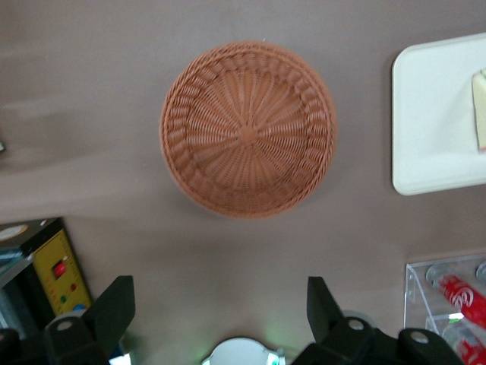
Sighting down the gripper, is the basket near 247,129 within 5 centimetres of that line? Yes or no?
no
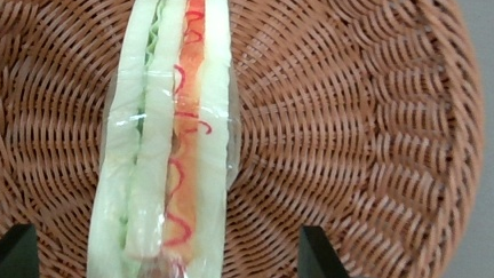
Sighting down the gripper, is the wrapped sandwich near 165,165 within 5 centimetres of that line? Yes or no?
yes
